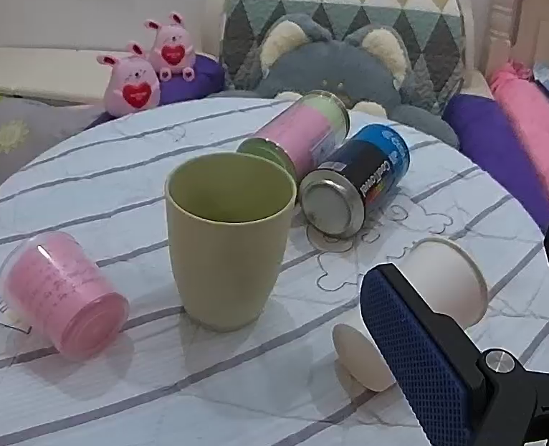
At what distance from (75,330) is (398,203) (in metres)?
0.309

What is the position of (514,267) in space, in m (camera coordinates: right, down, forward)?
(0.217, 0.049, 0.354)

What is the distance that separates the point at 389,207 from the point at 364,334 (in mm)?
197

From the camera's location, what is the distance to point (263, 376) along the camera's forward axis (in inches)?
10.74

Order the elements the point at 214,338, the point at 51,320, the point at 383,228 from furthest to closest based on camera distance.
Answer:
the point at 383,228, the point at 214,338, the point at 51,320

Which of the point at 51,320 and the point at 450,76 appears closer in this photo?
the point at 51,320

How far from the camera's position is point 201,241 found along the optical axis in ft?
0.798

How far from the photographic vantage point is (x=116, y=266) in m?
0.333

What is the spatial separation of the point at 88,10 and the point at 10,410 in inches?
59.96

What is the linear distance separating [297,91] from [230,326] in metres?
0.794

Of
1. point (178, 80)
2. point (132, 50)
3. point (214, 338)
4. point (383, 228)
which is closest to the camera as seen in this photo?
point (214, 338)

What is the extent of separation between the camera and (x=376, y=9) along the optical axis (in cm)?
104.0

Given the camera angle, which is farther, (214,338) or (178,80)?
(178,80)

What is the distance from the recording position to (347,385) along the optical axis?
0.270m

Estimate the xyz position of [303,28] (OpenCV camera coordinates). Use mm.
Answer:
(84, -463, 999)

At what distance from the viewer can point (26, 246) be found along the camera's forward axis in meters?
0.253

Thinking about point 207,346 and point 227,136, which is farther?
point 227,136

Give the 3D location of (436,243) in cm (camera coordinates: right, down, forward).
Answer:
(10.8, 1.7, 28.0)

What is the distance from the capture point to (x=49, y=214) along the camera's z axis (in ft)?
1.216

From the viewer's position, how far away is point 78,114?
106.6 cm

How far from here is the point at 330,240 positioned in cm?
38.4

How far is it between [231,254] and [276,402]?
98 millimetres

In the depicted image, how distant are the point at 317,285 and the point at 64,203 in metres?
0.244
